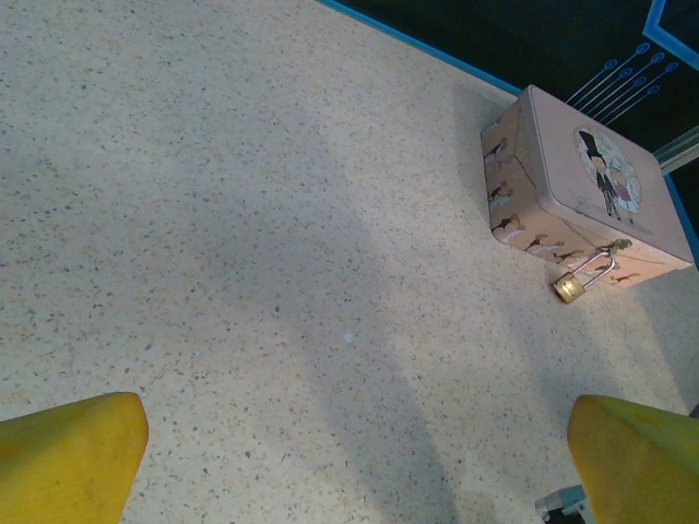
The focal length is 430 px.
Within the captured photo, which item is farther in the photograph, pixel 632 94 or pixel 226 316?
pixel 632 94

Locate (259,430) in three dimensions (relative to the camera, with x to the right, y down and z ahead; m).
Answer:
(-0.062, 0.116, 0.290)

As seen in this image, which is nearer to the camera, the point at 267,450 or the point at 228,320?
the point at 267,450

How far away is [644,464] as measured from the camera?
0.070 m

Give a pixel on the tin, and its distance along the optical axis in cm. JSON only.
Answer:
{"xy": [579, 186], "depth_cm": 45.3}

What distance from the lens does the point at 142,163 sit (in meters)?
0.330

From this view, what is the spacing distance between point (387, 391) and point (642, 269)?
15.13 inches

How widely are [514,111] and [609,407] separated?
0.498 m

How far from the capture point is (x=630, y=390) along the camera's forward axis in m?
0.489

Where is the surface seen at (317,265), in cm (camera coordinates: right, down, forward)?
(-2.7, 0.4, 36.5)

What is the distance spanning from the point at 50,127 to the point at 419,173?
34.1 cm

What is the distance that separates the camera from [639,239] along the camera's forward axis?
0.466m

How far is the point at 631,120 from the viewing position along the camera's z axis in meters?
0.762

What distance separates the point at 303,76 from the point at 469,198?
23.0 centimetres

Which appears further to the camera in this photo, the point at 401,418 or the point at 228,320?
the point at 401,418

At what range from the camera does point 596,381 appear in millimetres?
468

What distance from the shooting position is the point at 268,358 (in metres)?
0.313

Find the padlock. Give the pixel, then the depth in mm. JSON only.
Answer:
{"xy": [567, 287], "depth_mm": 486}

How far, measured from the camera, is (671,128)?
30.67 inches
